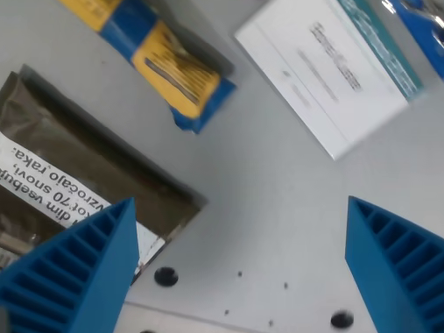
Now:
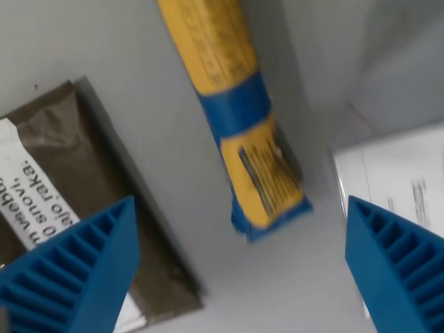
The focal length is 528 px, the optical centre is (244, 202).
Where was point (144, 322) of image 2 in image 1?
[163, 242]
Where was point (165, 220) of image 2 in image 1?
[137, 150]
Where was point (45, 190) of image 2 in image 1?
[38, 165]
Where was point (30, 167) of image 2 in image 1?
[19, 152]
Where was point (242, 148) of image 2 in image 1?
[146, 58]
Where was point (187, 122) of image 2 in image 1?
[111, 63]
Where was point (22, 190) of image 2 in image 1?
[23, 172]
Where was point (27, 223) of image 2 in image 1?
[40, 197]
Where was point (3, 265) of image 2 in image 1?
[34, 237]
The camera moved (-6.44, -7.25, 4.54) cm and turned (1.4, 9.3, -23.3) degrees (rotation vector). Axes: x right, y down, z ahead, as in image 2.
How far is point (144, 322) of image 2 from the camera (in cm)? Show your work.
Match in image 1: (163, 242)
Lens distortion: small
Corrected for the turn = (163, 242) rotated by (-1.4, -9.3, 23.3) degrees = (62, 202)
Parallax in y = 202 - 322 = -120 px
Pixels from centre = 202 - 202 = 0 px
Depth = (focal length × move down - pixels from centre × move ahead) / parallax = (528 × (-7.25) - 0 × 4.54) / (-120) = (-3828 - 0) / (-120) = -3828 / (-120) = 31.9 cm
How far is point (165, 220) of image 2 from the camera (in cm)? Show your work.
Match in image 1: (137, 150)
Lens distortion: small
Corrected for the turn = (137, 150) rotated by (-1.4, -9.3, 23.3) degrees = (75, 103)
Parallax in y = 103 - 220 = -117 px
Pixels from centre = 103 - 202 = -99 px
Depth = (focal length × move down - pixels from centre × move ahead) / parallax = (528 × (-7.25) - (-99) × 4.54) / (-117) = (-3828 - (-449.46)) / (-117) = -3378.54 / (-117) = 28.9 cm
